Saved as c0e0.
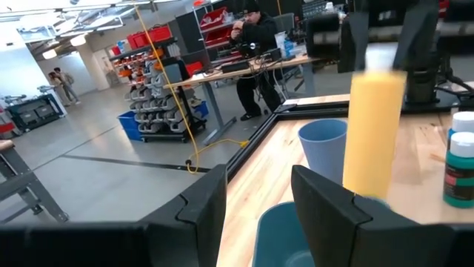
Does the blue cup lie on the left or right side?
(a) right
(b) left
(a)
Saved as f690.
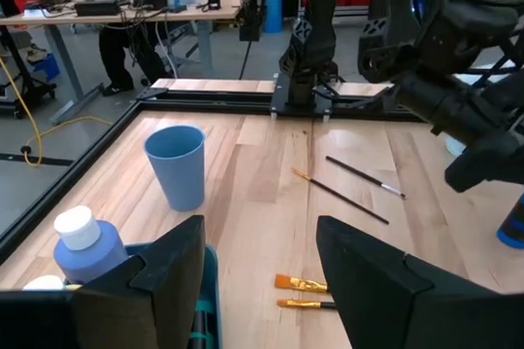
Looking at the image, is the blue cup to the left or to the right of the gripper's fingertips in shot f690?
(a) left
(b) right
(a)
